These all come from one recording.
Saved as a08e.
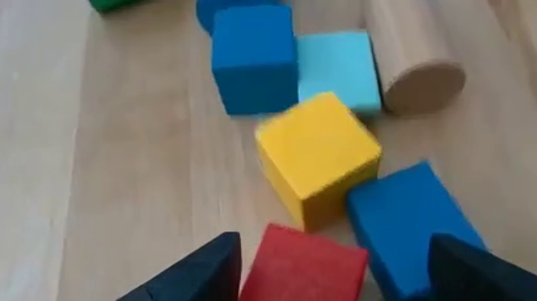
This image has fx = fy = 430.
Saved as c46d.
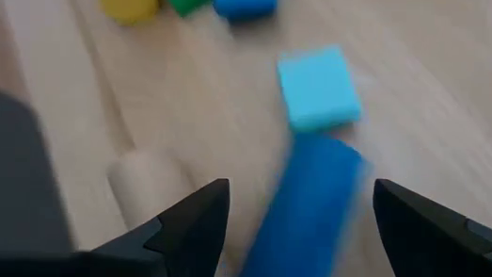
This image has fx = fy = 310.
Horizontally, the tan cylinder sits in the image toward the left.
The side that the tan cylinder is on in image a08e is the right.
